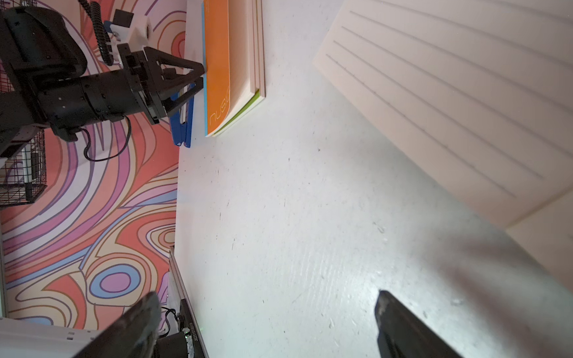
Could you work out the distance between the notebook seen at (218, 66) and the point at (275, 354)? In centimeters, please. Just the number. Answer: 32.9
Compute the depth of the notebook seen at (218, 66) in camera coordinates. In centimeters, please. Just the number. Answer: 30.5
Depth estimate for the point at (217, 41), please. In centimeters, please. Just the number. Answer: 31.1
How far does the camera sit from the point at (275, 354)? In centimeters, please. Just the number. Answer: 21.1
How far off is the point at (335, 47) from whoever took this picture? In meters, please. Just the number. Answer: 0.157
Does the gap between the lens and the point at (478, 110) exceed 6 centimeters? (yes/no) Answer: yes
